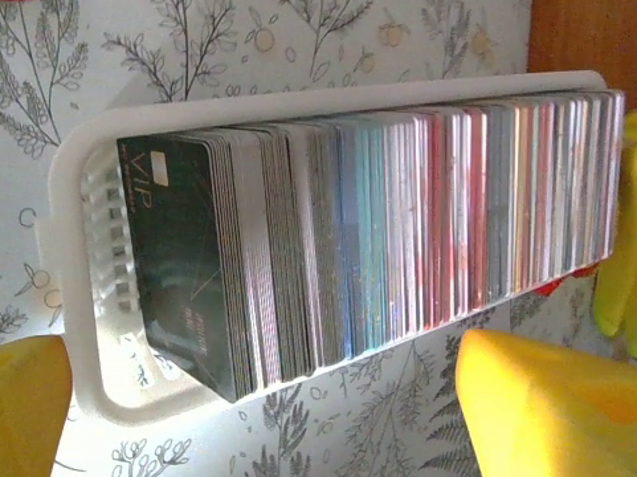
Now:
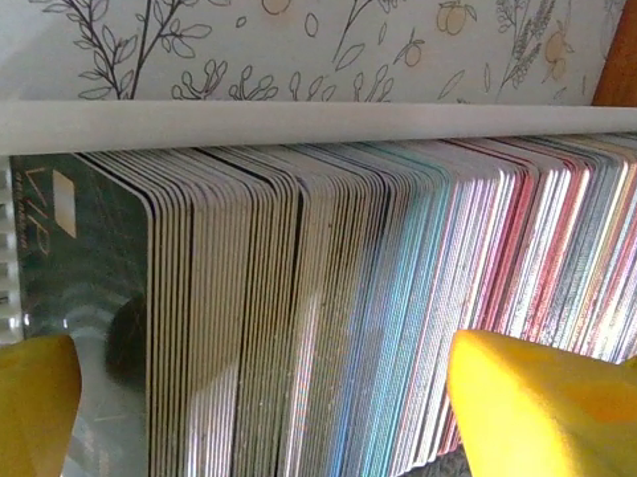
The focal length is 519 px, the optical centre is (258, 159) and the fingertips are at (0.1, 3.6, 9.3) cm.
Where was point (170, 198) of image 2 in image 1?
[217, 141]
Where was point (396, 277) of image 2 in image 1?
[358, 187]
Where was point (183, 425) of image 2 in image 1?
[242, 279]
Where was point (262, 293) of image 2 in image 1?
[275, 195]
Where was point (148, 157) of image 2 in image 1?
[202, 130]
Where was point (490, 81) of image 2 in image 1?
[432, 75]
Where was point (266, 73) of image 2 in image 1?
[266, 89]
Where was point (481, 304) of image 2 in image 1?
[427, 209]
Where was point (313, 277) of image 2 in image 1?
[303, 186]
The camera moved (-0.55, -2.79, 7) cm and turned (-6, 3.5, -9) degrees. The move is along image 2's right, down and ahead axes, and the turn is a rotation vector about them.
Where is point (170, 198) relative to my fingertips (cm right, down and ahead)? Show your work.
Same point in image 1: (217, 141)
Lens distortion: small
Without the rotation = (217, 141) rotated by (6, -3.5, 9) degrees = (192, 77)
Shift in y = 77 − 198 = -121 px
Pixels from centre = 77 − 159 = -82 px
Depth = (focal length × move down − pixels from centre × move ahead) ÷ shift = (519 × (-2.79) − (-82) × 7) ÷ (-121) = (-1448.01 − (-574)) ÷ (-121) = -874.01 ÷ (-121) = 7.2 cm
Right of the camera = (x − centre x) × depth ÷ focal length = (170 − 258) × 7.2 ÷ 519 = -1.2 cm
Down from the camera = (y − centre y) × depth ÷ focal length = (198 − 159) × 7.2 ÷ 519 = 0.5 cm
Offset = (right, down, depth) − fingertips = (-1.2, 0.5, 7.2) − (0.1, 3.6, 9.3) = (-1.3, -3.1, -2.1) cm
Would the fingertips close on that exact spot? no
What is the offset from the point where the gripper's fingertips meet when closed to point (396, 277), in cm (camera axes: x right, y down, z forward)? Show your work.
Same point in image 1: (358, 187)
Lens distortion: small
Without the rotation = (358, 187) rotated by (6, -3.5, 9) degrees = (324, 145)
Shift in y = 145 − 277 = -132 px
Pixels from centre = 145 − 159 = -14 px
Depth = (focal length × move down − pixels from centre × move ahead) ÷ shift = (519 × (-2.79) − (-14) × 7) ÷ (-132) = (-1448.01 − (-98)) ÷ (-132) = -1350.01 ÷ (-132) = 10.2 cm
Right of the camera = (x − centre x) × depth ÷ focal length = (396 − 258) × 10.2 ÷ 519 = 2.7 cm
Down from the camera = (y − centre y) × depth ÷ focal length = (277 − 159) × 10.2 ÷ 519 = 2.3 cm
Offset = (right, down, depth) − fingertips = (2.7, 2.3, 10.2) − (0.1, 3.6, 9.3) = (2.6, -1.3, 0.9) cm
Would the fingertips close on that exact spot? maybe
